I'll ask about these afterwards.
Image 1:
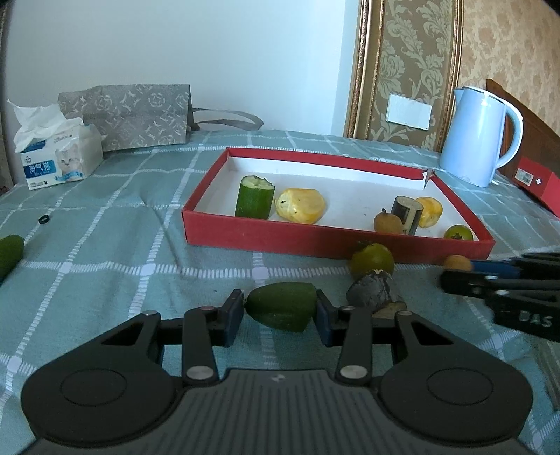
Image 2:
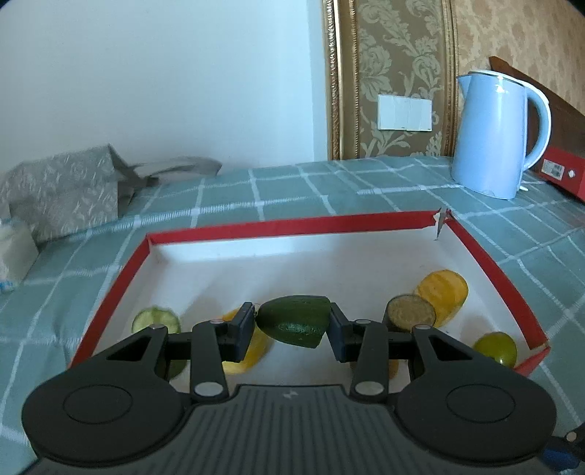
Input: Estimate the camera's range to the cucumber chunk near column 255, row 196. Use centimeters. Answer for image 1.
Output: 24.4 cm
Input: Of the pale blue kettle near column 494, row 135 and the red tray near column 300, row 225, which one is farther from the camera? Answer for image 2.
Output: the pale blue kettle
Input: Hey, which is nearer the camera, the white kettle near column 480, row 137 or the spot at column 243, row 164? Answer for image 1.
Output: the spot at column 243, row 164
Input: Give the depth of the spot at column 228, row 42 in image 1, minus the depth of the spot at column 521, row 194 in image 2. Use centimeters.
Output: 17.9 cm
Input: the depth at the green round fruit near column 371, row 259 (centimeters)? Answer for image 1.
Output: 18.4 cm
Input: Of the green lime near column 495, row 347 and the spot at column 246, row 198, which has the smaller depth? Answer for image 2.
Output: the green lime near column 495, row 347
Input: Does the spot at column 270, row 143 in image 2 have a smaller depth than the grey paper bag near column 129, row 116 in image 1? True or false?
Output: false
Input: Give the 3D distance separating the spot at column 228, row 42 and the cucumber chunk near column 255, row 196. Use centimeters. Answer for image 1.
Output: 63.1 cm
